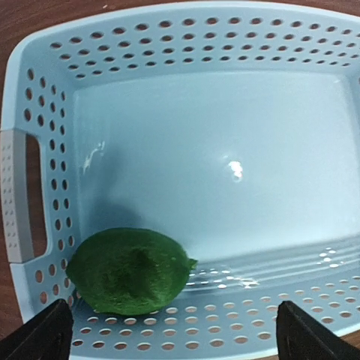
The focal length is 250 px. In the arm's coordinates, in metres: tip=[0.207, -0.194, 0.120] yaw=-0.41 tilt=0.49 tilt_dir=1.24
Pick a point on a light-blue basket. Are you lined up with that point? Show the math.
Light-blue basket: at (225, 166)
Spot straight below the gripper: (177, 277)
Offset right in the picture ≈ 0.037 m
Offset up in the picture ≈ 0.078 m
Picture right, in the arm's axes = (cos(yaw), sin(yaw)) = (cos(-0.41), sin(-0.41)) = (0.917, -0.399)
Picture up, in the arm's axes = (-sin(yaw), cos(yaw)) = (0.399, 0.917)
Move = offset right × picture right + offset up × picture up = 0.037 × (0.917, -0.399) + 0.078 × (0.399, 0.917) = (0.065, 0.057) m
Goal = tip + move = (0.207, -0.194) + (0.065, 0.057) = (0.272, -0.137) m
Length of the move = √(0.065² + 0.057²) = 0.086 m
Lined up (within 0.02 m)? 0.086 ≥ 0.02, so no
